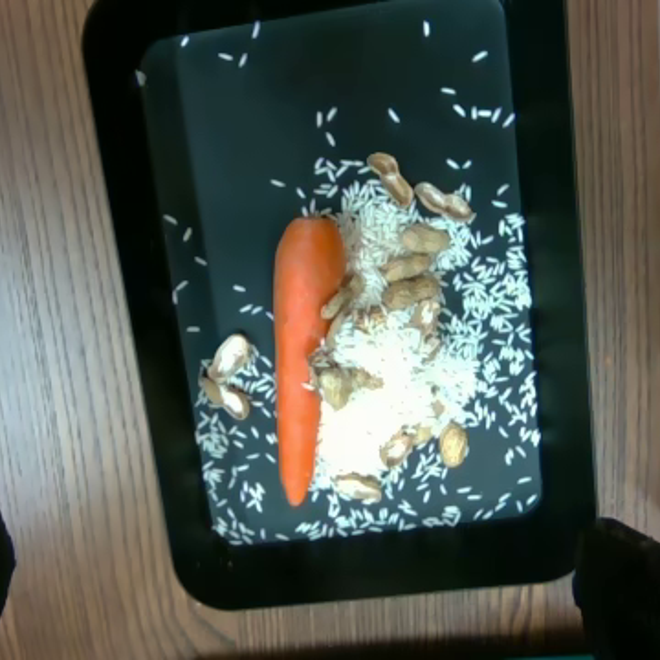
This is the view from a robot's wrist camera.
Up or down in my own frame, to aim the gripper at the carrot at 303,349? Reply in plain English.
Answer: Shift down.
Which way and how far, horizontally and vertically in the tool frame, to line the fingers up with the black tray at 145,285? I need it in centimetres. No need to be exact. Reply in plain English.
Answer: Move 7 cm left and 3 cm down.
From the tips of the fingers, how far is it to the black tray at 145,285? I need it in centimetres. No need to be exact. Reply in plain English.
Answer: I'd put it at 21 cm.
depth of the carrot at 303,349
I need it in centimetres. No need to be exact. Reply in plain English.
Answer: The depth is 26 cm.
